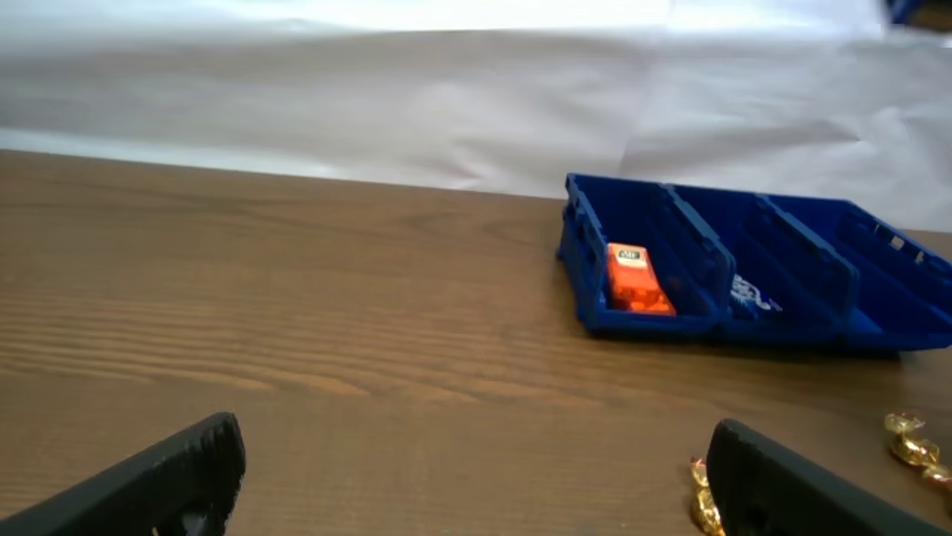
**Question:** Which of the two, the blue tray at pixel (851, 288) or the orange box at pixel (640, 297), is closer to the fingers of the gripper?
**Answer:** the orange box

